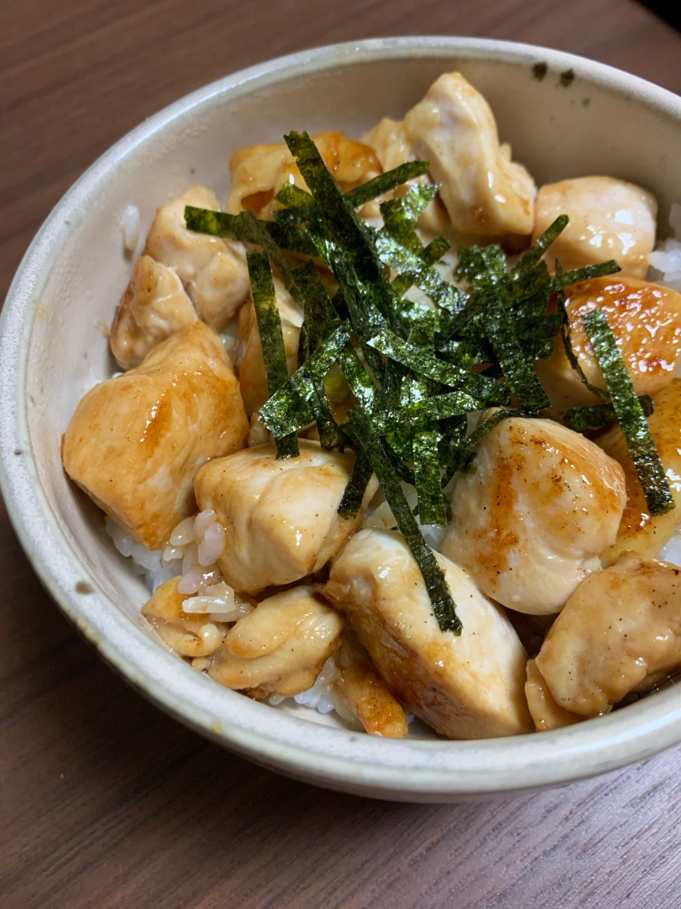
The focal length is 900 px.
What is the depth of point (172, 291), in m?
0.197
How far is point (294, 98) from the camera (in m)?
0.223
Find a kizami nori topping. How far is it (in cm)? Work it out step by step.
Location: (410, 342)
Edges: (185, 208), (657, 510)
Size in pixels = sqrt((657 - 185)^2 + (510 - 208)^2) = 560 px
Physical size ≈ 11.7 cm
Depth = focal length * physical size / size in pixels = 900 * 11.7 / 560 = 18.8 cm
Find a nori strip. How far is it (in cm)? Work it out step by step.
Location: (407, 523)
Edges: (353, 407), (456, 632)
Size in pixels = sqrt((456 - 353)^2 + (632 - 407)^2) = 247 px
Physical size ≈ 4.6 cm
Depth = focal length * physical size / size in pixels = 900 * 4.6 / 247 = 16.8 cm
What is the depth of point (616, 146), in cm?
21.7
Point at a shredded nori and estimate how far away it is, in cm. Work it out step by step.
Location: (629, 414)
Edges: (591, 311), (663, 512)
Size in pixels = sqrt((663 - 591)^2 + (512 - 311)^2) = 214 px
Physical size ≈ 4.2 cm
Depth = focal length * physical size / size in pixels = 900 * 4.2 / 214 = 17.7 cm
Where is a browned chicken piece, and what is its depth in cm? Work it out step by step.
Location: (157, 432)
Edges: (106, 512), (219, 338)
Size in pixels = sqrt((219 - 106)^2 + (512 - 338)^2) = 207 px
Physical size ≈ 4.1 cm
Depth = focal length * physical size / size in pixels = 900 * 4.1 / 207 = 17.8 cm
